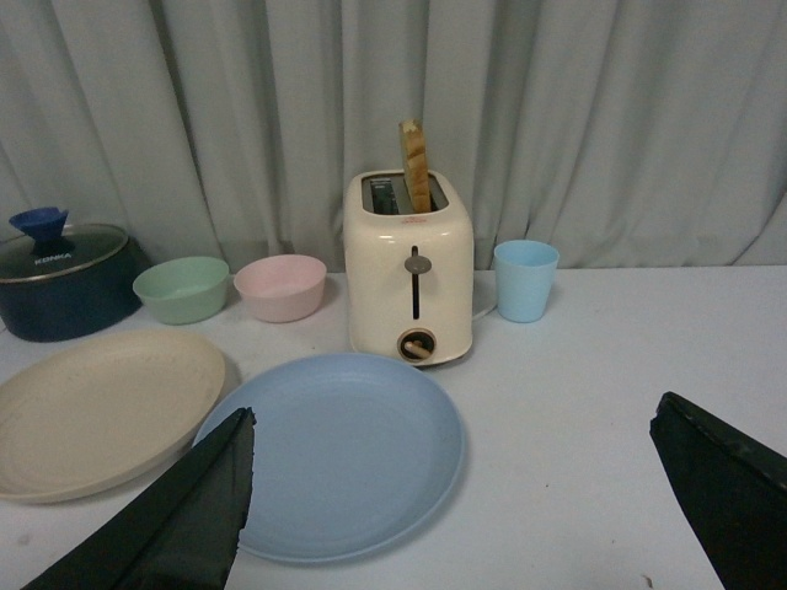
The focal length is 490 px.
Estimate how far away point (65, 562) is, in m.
0.06
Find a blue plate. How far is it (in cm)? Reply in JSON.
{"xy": [359, 436], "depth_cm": 43.8}
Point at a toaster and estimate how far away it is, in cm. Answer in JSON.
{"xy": [408, 258], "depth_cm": 44.4}
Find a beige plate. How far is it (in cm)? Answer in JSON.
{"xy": [100, 412], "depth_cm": 47.3}
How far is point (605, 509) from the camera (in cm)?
37.5
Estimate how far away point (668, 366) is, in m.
0.52
